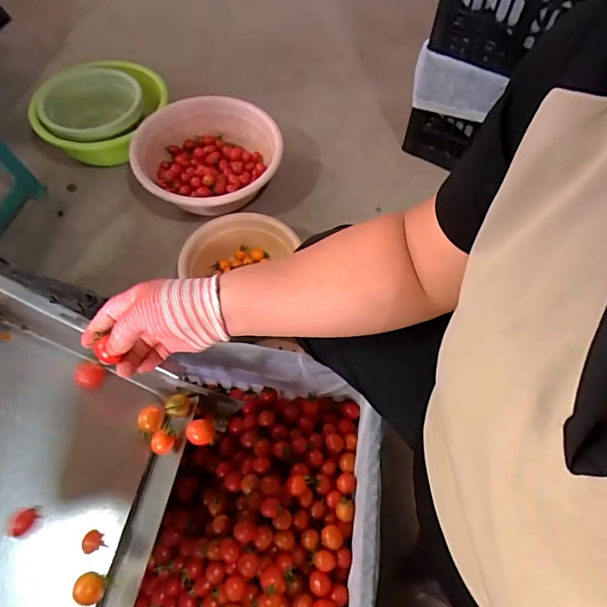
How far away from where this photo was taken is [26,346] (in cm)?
53.2

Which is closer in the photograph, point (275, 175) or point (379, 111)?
point (275, 175)

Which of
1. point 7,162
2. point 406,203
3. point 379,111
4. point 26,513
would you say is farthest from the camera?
point 379,111

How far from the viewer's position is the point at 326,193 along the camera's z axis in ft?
3.950

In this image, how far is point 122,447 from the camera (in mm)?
542

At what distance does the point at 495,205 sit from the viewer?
26.7 cm

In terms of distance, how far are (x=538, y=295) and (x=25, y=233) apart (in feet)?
3.743

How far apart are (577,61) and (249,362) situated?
510 millimetres

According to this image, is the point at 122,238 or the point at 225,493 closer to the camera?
the point at 225,493

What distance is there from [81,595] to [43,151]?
1.174 meters

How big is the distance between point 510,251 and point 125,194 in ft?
3.954

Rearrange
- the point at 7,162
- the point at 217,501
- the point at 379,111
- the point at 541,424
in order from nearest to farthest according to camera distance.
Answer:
the point at 541,424 < the point at 217,501 < the point at 7,162 < the point at 379,111

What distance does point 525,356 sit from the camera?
9.36 inches

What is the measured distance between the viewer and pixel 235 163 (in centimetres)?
115.1

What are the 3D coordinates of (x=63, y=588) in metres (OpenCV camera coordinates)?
(-0.246, 0.292, 0.453)

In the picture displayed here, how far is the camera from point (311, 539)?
1.925ft

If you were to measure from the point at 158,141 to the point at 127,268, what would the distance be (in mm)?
350

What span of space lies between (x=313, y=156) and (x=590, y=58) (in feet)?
3.684

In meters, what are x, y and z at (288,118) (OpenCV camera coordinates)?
(-0.045, -0.539, 1.290)

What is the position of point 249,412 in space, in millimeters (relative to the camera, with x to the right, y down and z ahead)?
(-85, 170, 691)

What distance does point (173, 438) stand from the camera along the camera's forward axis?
1.626ft

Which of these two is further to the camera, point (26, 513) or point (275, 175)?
point (275, 175)

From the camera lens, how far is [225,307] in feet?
1.332
